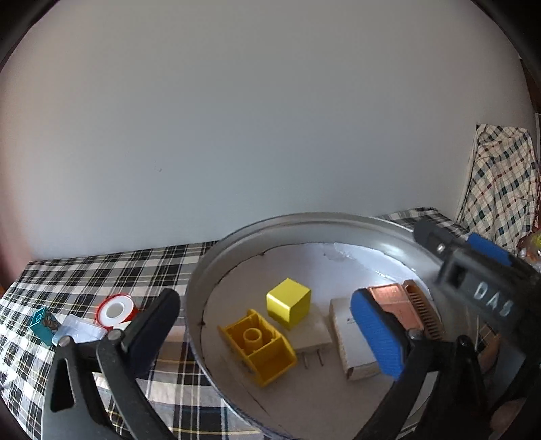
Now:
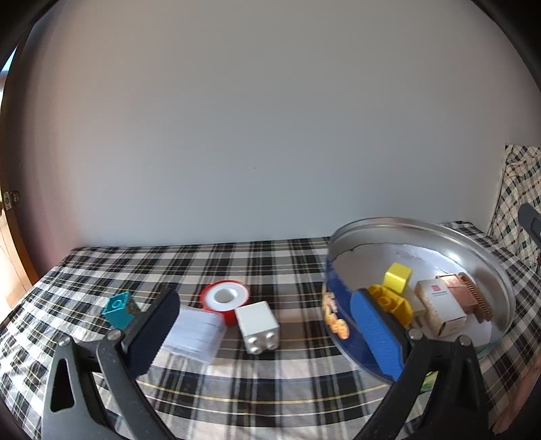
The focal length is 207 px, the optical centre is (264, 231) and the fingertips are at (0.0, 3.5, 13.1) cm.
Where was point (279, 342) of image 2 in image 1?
[155, 362]
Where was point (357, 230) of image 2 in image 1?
[263, 231]
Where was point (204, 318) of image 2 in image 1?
[94, 332]
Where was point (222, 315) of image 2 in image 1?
[105, 331]
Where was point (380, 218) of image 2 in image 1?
[297, 215]
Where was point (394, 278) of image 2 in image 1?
[277, 303]
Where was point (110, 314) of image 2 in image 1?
[33, 327]
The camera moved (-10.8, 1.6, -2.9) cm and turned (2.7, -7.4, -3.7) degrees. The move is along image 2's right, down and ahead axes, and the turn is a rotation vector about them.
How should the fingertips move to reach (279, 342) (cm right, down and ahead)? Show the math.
Match in image 1: (155, 362)
Lens distortion: too large to triangulate
Depth ≈ 18.5 cm
Right of the camera ≈ 1.6 cm
Down from the camera ≈ 11.1 cm
Offset = (right, down, depth) − fingertips = (1.6, 11.1, 18.5) − (0.0, 3.5, 13.1) = (1.6, 7.6, 5.4) cm
Would closing now pinch that exact spot? no
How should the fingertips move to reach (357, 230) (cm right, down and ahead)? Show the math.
Match in image 1: (263, 231)
Lens distortion: too large to triangulate
Depth ≈ 29.1 cm
Right of the camera ≈ 14.2 cm
Down from the camera ≈ -0.2 cm
Offset = (right, down, depth) − fingertips = (14.2, -0.2, 29.1) − (0.0, 3.5, 13.1) = (14.2, -3.7, 16.0) cm
Would closing now pinch that exact spot? no
